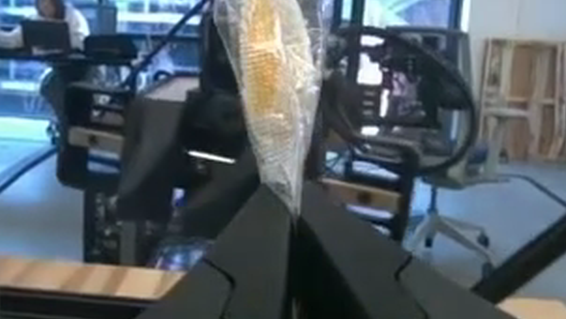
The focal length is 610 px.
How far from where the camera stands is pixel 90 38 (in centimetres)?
380.2

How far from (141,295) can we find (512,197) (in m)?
3.687

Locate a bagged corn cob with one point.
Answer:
[270, 64]

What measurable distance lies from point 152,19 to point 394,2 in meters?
1.760

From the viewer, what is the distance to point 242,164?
265mm

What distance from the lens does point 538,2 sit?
4.208 m

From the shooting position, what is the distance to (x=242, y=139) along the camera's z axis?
0.304 metres

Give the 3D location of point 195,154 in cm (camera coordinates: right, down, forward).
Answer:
(-4.3, -0.3, 29.8)

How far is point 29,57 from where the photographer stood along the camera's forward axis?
3683 millimetres

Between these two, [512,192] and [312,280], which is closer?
[312,280]

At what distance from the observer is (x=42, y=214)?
3149 mm

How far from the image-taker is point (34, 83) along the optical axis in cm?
435.9

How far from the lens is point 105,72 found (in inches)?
148.35

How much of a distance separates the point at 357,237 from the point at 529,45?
4.592 m

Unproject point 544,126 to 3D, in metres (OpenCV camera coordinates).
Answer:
(1.829, -0.240, 4.408)

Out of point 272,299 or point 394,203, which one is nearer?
point 272,299

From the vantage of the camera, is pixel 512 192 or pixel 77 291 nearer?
pixel 77 291

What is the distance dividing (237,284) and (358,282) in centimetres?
1.4
